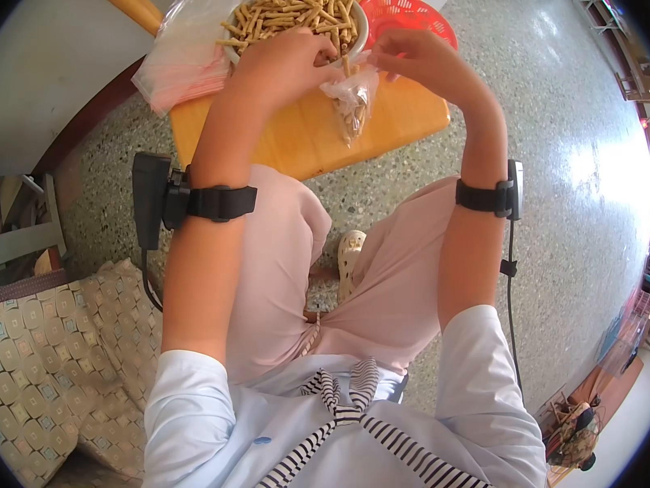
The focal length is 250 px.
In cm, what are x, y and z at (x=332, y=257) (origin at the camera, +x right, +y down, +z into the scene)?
(2.4, 4.4, 80.1)

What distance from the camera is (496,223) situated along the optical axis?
20.3 cm

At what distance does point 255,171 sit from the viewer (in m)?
0.22

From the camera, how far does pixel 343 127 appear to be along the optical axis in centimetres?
31.3

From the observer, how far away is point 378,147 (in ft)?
1.09

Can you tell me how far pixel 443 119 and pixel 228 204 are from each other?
356mm

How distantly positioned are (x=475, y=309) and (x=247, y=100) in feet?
0.95

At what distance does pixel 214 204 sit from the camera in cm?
16.6

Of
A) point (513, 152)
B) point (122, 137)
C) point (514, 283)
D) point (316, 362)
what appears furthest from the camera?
point (514, 283)

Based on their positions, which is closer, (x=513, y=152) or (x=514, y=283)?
(x=513, y=152)

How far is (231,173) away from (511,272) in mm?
328

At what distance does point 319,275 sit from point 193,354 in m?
0.63

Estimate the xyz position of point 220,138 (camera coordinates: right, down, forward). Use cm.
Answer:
(-7.7, -7.8, 16.2)

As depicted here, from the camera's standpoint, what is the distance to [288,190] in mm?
247

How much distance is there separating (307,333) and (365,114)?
344 mm

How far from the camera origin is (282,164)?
1.078 feet

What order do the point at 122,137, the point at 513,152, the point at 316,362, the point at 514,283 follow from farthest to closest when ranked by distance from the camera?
the point at 514,283, the point at 513,152, the point at 122,137, the point at 316,362

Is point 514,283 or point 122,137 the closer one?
point 122,137

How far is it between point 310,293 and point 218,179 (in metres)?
0.69

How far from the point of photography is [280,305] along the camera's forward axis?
0.928ft

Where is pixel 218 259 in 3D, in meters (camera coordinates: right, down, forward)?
(-0.086, 0.013, 0.188)

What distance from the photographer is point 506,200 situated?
0.19 m
